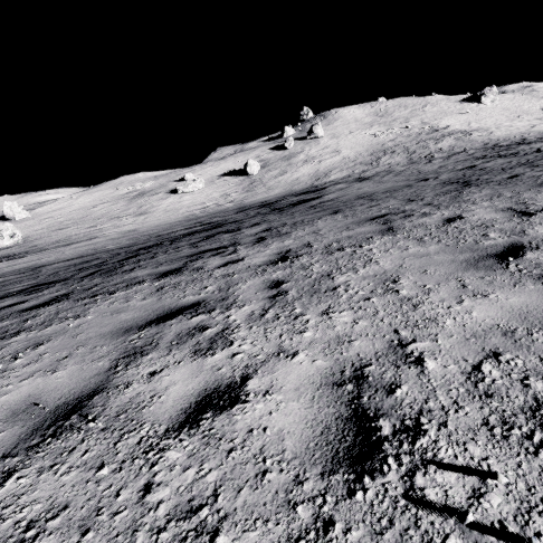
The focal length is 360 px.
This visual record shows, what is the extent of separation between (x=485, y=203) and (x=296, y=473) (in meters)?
7.44

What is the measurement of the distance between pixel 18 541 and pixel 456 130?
5757cm

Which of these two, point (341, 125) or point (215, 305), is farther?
point (341, 125)

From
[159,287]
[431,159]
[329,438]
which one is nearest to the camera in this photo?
[329,438]

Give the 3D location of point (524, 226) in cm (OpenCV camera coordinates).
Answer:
(370, -67, 540)

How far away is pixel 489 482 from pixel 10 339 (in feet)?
16.5

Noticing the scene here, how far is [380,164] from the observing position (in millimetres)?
38123

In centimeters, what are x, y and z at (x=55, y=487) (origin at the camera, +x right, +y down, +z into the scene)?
(-124, 123, 203)

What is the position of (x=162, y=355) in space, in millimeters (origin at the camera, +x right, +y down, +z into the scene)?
(-1021, 782, 3311)

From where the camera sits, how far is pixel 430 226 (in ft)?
21.1

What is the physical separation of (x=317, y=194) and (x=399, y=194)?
10.8 metres

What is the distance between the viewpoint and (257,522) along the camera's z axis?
169cm

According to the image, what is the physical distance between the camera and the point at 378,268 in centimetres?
464

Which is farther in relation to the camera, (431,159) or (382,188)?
(431,159)

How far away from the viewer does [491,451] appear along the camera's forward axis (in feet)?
6.14

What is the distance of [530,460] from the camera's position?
180cm

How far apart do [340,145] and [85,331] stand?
180 feet

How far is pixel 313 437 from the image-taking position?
2128mm

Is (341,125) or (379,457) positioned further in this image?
(341,125)

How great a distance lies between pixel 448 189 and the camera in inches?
433

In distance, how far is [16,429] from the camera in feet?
8.41

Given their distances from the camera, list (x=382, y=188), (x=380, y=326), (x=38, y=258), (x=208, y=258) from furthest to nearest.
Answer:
(x=38, y=258) → (x=382, y=188) → (x=208, y=258) → (x=380, y=326)

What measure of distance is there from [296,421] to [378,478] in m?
0.59
